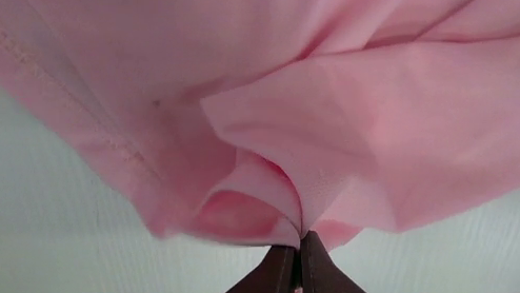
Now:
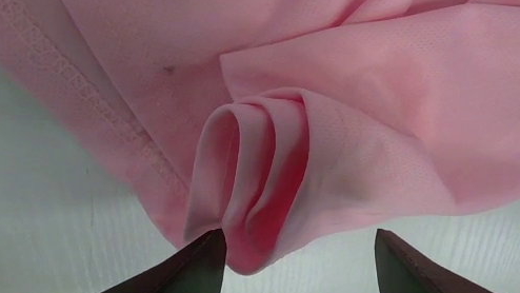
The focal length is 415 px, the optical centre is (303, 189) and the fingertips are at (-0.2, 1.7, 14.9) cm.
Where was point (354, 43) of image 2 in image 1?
[318, 74]
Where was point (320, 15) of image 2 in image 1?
[286, 51]
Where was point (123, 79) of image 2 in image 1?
[119, 112]
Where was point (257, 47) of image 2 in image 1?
[232, 88]
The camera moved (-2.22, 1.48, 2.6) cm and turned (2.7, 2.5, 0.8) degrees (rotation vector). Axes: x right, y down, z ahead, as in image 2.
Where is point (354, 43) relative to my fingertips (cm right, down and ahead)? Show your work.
In image 1: (318, 74)
Lens distortion: small
Corrected for the turn = (318, 74) rotated by (-2.7, -2.5, -0.8) degrees = (298, 95)
Parallax in x = 298 - 354 = -56 px
Pixels from centre = 298 - 303 = -5 px
Depth = (focal length * move right - pixels from centre * move ahead) / parallax = (415 * (-2.22) - (-5) * 2.6) / (-56) = (-921.3 - (-13)) / (-56) = -908.3 / (-56) = 16.2 cm
Right of the camera = (x - centre x) * depth / focal length = (354 - 303) * 16.2 / 415 = 2.0 cm
Down from the camera = (y - centre y) * depth / focal length = (43 - 189) * 16.2 / 415 = -5.7 cm
From the fingertips = (right, down, depth) - fingertips = (2.0, -5.7, 16.2) - (-0.2, 1.7, 14.9) = (2.2, -7.4, 1.3) cm
Would closing now pinch that exact spot? no
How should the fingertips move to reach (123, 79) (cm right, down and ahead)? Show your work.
In image 1: (119, 112)
Lens distortion: small
Corrected for the turn = (119, 112) rotated by (-2.7, -2.5, -0.8) degrees = (97, 133)
Parallax in y = 133 - 79 = 54 px
Pixels from centre = 133 - 189 = -56 px
Depth = (focal length * move down - pixels from centre * move ahead) / parallax = (415 * 1.48 - (-56) * 2.6) / 54 = (614.2 - (-145.6)) / 54 = 759.8 / 54 = 14.1 cm
Right of the camera = (x - centre x) * depth / focal length = (123 - 303) * 14.1 / 415 = -6.1 cm
Down from the camera = (y - centre y) * depth / focal length = (79 - 189) * 14.1 / 415 = -3.7 cm
From the fingertips = (right, down, depth) - fingertips = (-6.1, -3.7, 14.1) - (-0.2, 1.7, 14.9) = (-5.9, -5.4, -0.8) cm
Would closing now pinch that exact spot? no
